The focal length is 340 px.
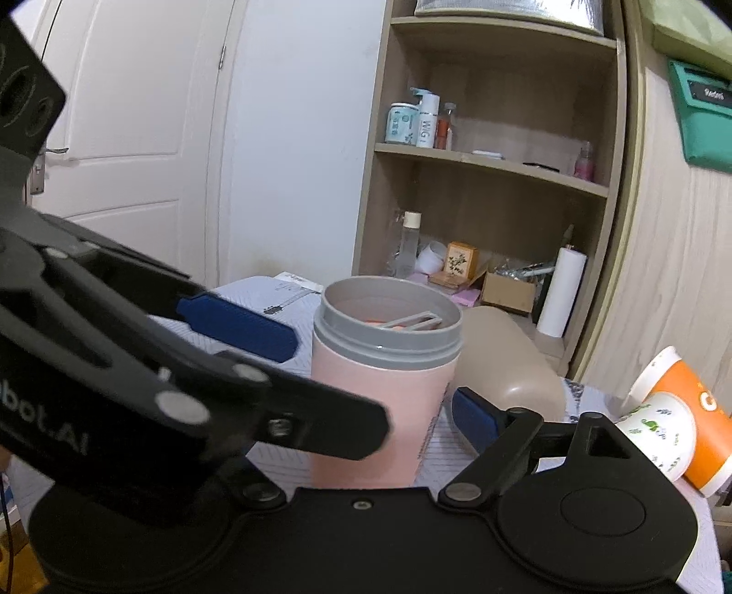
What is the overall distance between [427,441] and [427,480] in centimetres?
6.0

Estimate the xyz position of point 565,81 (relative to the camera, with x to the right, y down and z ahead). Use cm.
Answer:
(50.2, -58.2, 57.5)

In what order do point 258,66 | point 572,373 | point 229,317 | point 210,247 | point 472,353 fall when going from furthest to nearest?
point 210,247 → point 258,66 → point 572,373 → point 472,353 → point 229,317

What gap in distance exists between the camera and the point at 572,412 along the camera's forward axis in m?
0.259

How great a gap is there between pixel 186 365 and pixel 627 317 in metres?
0.597

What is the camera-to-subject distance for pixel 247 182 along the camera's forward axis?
1248 mm

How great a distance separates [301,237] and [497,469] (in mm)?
1224

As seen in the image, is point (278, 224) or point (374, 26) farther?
point (278, 224)

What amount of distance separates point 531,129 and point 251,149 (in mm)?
1023

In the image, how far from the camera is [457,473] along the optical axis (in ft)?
0.639

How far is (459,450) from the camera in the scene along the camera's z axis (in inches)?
8.43

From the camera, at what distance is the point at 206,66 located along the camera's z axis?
3.141 ft

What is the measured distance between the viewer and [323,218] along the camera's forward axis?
1.148 m

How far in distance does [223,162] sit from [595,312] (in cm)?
139.2

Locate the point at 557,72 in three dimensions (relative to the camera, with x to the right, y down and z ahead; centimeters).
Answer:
(46.3, -57.8, 54.9)

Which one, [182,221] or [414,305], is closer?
[414,305]

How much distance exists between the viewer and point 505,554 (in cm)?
4.0

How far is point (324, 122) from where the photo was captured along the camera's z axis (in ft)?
3.370

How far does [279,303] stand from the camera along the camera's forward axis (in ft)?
1.307

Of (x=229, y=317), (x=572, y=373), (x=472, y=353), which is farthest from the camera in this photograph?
(x=572, y=373)

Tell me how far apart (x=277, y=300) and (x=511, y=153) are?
70.0 cm

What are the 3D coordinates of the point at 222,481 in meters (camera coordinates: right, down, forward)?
(-0.028, 0.033, 0.058)
